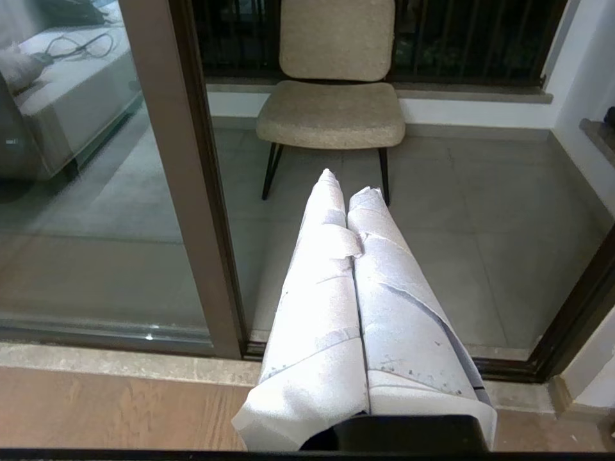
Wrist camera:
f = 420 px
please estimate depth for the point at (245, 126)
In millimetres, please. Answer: 2403
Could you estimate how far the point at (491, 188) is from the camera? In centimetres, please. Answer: 203.0
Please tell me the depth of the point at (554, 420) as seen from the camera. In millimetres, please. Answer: 1178
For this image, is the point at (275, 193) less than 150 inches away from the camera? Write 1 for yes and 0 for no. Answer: 1
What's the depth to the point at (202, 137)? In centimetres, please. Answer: 82.7
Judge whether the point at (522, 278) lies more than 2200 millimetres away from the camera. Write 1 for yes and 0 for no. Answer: 0
